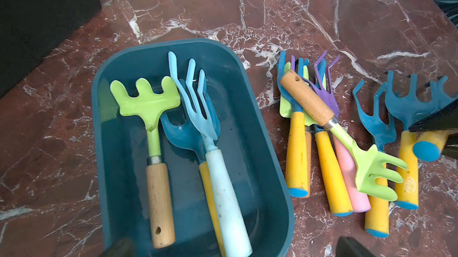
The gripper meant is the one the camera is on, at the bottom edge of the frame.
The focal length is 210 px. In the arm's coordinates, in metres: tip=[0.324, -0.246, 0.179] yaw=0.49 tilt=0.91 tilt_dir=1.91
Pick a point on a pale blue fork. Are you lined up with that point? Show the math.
Pale blue fork: at (226, 200)
Where the gripper would land if lowered vertically: (207, 236)
Gap right in the picture ≈ 0.013 m
Gap up in the picture ≈ 0.031 m
Picture right, in the arm's axes = (cos(yaw), sin(yaw)) = (cos(0.49), sin(0.49)) = (0.882, 0.471)
Picture up, in the arm's axes = (-sin(yaw), cos(yaw)) = (-0.471, 0.882)
Move = gap right × picture right + gap up × picture up = 0.013 × (0.882, 0.471) + 0.031 × (-0.471, 0.882) = (-0.003, 0.033) m
New position = tip + move = (0.324, -0.246) + (-0.003, 0.033) = (0.321, -0.213) m
Length of the move = √((-0.003)² + 0.033²) = 0.033 m
Lined up (within 0.02 m)? 0.033 ≥ 0.02, so no
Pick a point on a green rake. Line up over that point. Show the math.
Green rake: at (369, 167)
Where the gripper would land if lowered vertically: (207, 236)
Gap right in the picture ≈ 0.199 m
Gap up in the picture ≈ 0.074 m
Picture right, in the arm's axes = (cos(yaw), sin(yaw)) = (cos(0.49), sin(0.49)) = (0.882, 0.471)
Picture up, in the arm's axes = (-sin(yaw), cos(yaw)) = (-0.471, 0.882)
Move = gap right × picture right + gap up × picture up = 0.199 × (0.882, 0.471) + 0.074 × (-0.471, 0.882) = (0.141, 0.159) m
New position = tip + move = (0.324, -0.246) + (0.141, 0.159) = (0.465, -0.087) m
Length of the move = √(0.141² + 0.159²) = 0.213 m
Lined up to begin with (within 0.02 m)? 0.213 ≥ 0.02, so no
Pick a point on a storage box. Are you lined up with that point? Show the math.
Storage box: at (263, 167)
Where the gripper would land if lowered vertically: (207, 236)
Gap right in the picture ≈ 0.057 m
Gap up in the picture ≈ 0.067 m
Picture right, in the arm's axes = (cos(yaw), sin(yaw)) = (cos(0.49), sin(0.49)) = (0.882, 0.471)
Picture up, in the arm's axes = (-sin(yaw), cos(yaw)) = (-0.471, 0.882)
Move = gap right × picture right + gap up × picture up = 0.057 × (0.882, 0.471) + 0.067 × (-0.471, 0.882) = (0.019, 0.086) m
New position = tip + move = (0.324, -0.246) + (0.019, 0.086) = (0.343, -0.160) m
Length of the move = √(0.019² + 0.086²) = 0.088 m
Lined up (within 0.02 m)? 0.088 ≥ 0.02, so no
